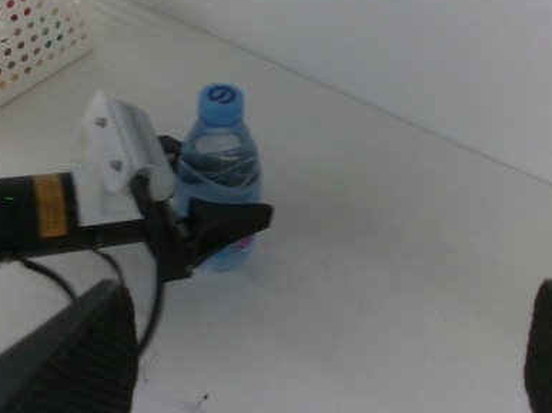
The blue cap at x=220, y=108 has a width of 3.1 cm.
As the crow flies, the bottle at x=220, y=161 to the blue cap at x=220, y=108 is 4.4 cm.
